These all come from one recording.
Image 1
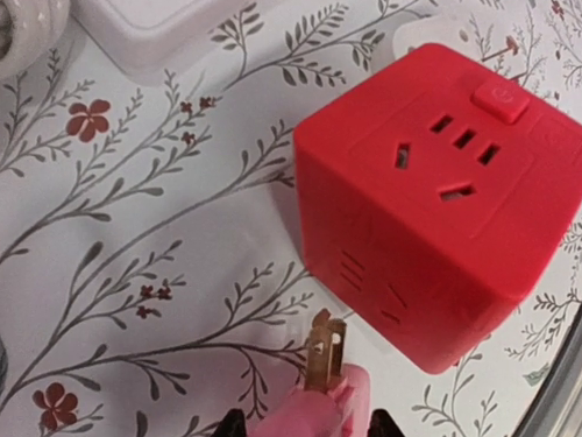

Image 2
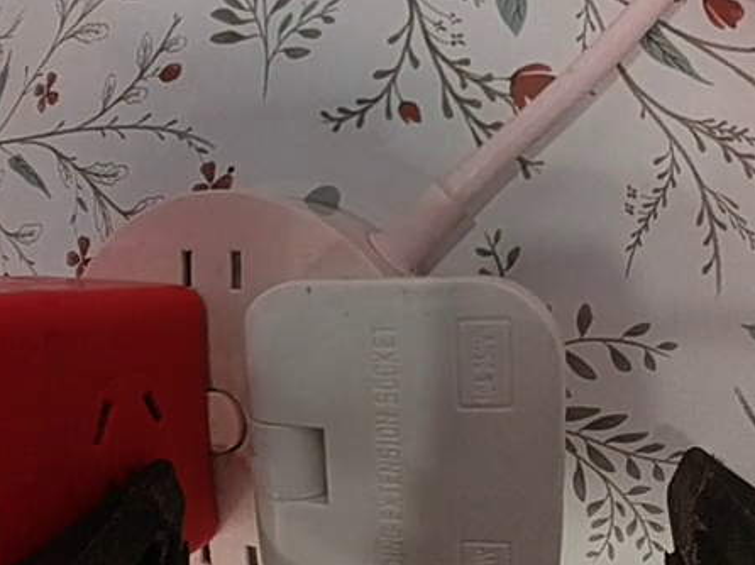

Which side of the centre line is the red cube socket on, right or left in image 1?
right
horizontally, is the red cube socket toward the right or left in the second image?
left
